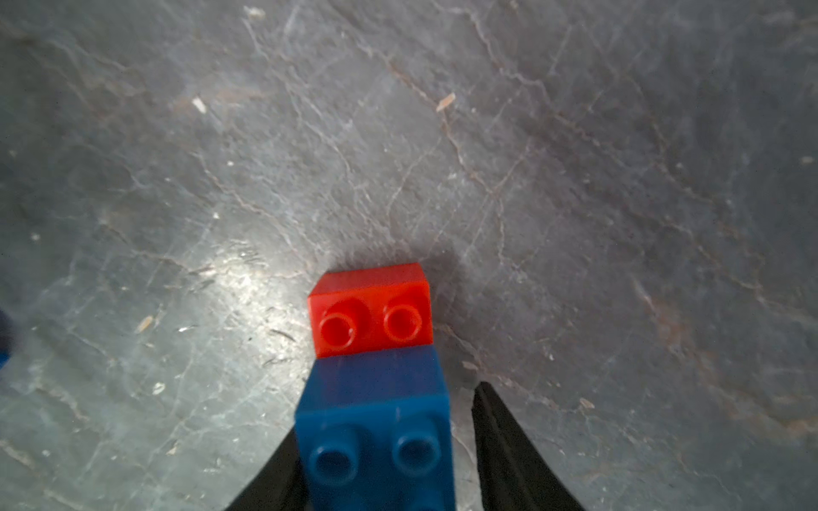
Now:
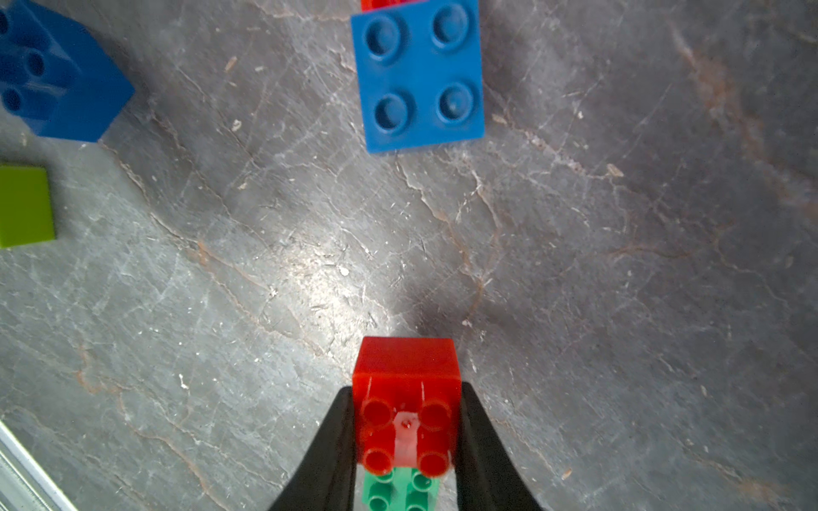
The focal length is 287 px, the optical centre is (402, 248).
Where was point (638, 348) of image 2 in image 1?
out of view
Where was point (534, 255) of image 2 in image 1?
hidden
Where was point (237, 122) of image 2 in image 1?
[158, 385]
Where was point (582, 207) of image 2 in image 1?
[557, 438]
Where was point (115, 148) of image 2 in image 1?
out of view
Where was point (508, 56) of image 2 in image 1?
[477, 308]
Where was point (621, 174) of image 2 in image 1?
[592, 406]
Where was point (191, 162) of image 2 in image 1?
[96, 432]
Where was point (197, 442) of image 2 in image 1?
out of view
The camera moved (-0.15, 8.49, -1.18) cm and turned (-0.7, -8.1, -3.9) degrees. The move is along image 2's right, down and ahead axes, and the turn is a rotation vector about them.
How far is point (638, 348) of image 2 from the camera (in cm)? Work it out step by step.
Match in image 1: out of view, so can't triangulate
Depth by eye ≈ 12.1 cm
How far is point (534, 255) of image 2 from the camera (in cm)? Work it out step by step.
Match in image 1: hidden, so can't triangulate
Depth by eye ≈ 11.7 cm
